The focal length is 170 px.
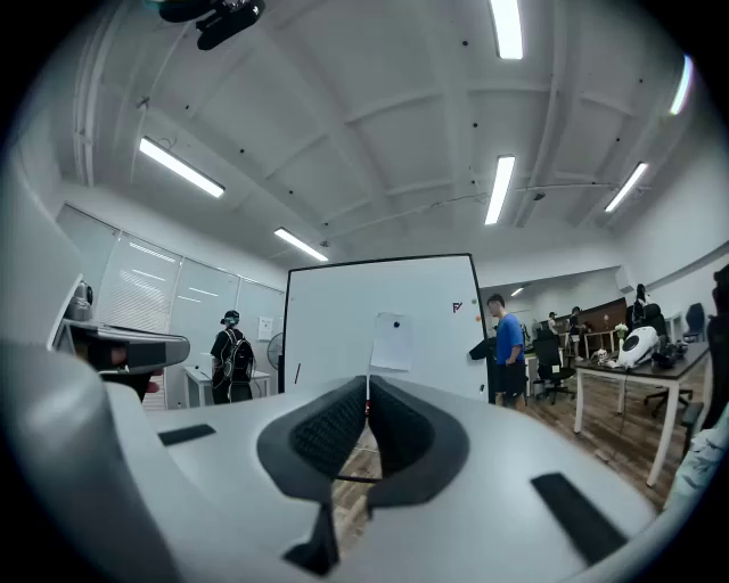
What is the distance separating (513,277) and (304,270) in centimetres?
468.4

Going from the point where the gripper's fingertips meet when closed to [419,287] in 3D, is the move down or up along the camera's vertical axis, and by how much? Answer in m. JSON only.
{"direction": "up", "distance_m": 0.071}

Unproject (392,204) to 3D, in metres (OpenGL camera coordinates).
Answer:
(0.561, 1.883, -3.509)

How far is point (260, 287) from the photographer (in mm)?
3576

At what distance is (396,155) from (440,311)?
2746 mm

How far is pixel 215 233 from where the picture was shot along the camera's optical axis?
2754 millimetres

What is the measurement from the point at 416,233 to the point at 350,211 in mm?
1934

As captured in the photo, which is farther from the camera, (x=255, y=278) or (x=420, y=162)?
(x=255, y=278)

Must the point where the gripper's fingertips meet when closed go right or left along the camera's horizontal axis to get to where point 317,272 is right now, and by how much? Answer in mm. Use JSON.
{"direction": "left", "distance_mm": 336}

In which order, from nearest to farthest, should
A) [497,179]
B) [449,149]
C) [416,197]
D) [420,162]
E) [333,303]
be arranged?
[333,303] < [497,179] < [449,149] < [420,162] < [416,197]

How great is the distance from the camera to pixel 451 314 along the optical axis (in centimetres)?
93.7

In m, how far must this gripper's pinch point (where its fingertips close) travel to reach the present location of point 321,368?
0.995

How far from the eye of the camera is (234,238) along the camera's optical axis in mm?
3152

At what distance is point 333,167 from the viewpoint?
2.575 metres

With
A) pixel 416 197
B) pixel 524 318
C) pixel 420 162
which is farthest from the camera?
pixel 524 318

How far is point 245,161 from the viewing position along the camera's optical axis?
2.087 meters

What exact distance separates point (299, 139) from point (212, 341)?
3650 millimetres

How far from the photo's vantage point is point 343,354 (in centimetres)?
97.3

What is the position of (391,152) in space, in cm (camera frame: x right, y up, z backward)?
(39.5, 223.6, -232.4)

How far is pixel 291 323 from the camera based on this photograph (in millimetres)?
1088

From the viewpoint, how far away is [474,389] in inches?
31.35

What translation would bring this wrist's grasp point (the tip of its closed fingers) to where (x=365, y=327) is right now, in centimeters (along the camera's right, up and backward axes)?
(-0.3, -16.5, -89.3)

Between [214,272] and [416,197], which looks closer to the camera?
[214,272]

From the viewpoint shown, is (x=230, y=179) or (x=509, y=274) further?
(x=509, y=274)

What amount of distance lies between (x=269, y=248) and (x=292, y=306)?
12.330ft

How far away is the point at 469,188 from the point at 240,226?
4960 millimetres

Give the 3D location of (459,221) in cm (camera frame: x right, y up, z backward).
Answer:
(234.7, 174.7, -387.7)
